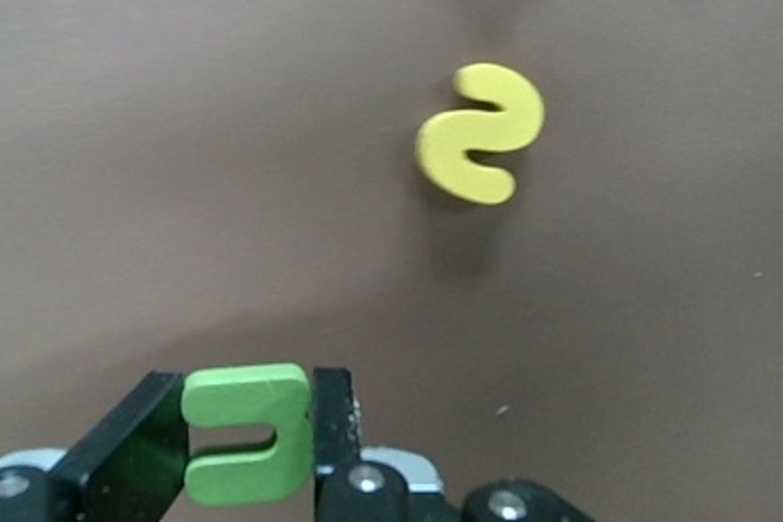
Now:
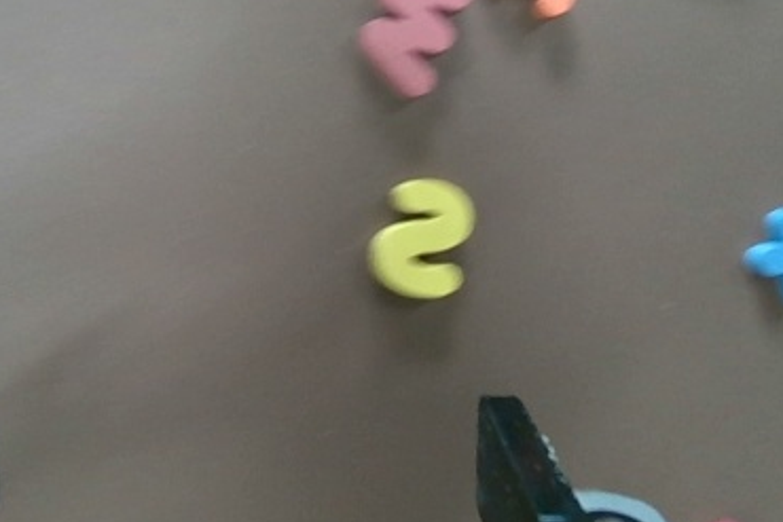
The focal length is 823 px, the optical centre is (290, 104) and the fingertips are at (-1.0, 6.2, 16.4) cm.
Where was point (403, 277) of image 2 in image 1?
[449, 173]
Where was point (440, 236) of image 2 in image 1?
[499, 134]
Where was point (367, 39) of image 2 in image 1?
out of view
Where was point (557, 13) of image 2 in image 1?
out of view
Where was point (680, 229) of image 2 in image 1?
out of view
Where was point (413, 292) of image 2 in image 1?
[458, 193]
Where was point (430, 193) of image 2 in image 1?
[500, 82]
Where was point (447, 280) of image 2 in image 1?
[499, 186]
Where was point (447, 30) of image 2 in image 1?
out of view
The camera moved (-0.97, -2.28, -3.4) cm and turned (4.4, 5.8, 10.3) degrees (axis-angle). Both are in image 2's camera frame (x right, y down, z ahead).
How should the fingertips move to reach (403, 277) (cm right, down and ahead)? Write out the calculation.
Same point in image 1: (449, 173)
Lens distortion: small
With the camera's turn undone = (449, 173) rotated by (-4.4, -5.8, -10.3) degrees = (381, 213)
Shift in y = 213 - 277 = -64 px
Pixels from centre = 213 - 104 = 109 px
Depth = (focal length × move down - pixels from centre × move ahead) / shift = (823 × (-2.28) - 109 × (-3.4)) / (-64) = (-1876.44 - (-370.6)) / (-64) = -1505.84 / (-64) = 23.5 cm
Right of the camera = (x - centre x) × depth / focal length = (403 - 290) × 23.5 / 823 = 3.2 cm
Down from the camera = (y - centre y) × depth / focal length = (277 - 104) × 23.5 / 823 = 4.9 cm
From the fingertips = (right, down, depth) - fingertips = (3.2, 4.9, 23.5) - (-1.0, 6.2, 16.4) = (4.2, -1.3, 7.1) cm
Between the fingers? no
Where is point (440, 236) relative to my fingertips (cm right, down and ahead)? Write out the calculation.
Same point in image 1: (499, 134)
Lens distortion: small
With the camera's turn undone = (499, 134) rotated by (-4.4, -5.8, -10.3) degrees = (421, 166)
Shift in y = 166 - 236 = -70 px
Pixels from centre = 166 - 104 = 62 px
Depth = (focal length × move down - pixels from centre × move ahead) / shift = (823 × (-2.28) - 62 × (-3.4)) / (-70) = (-1876.44 - (-210.8)) / (-70) = -1665.64 / (-70) = 23.8 cm
Right of the camera = (x - centre x) × depth / focal length = (440 - 290) × 23.8 / 823 = 4.3 cm
Down from the camera = (y - centre y) × depth / focal length = (236 - 104) × 23.8 / 823 = 3.8 cm
From the fingertips = (right, down, depth) - fingertips = (4.3, 3.8, 23.8) - (-1.0, 6.2, 16.4) = (5.3, -2.4, 7.4) cm
Between the fingers? no
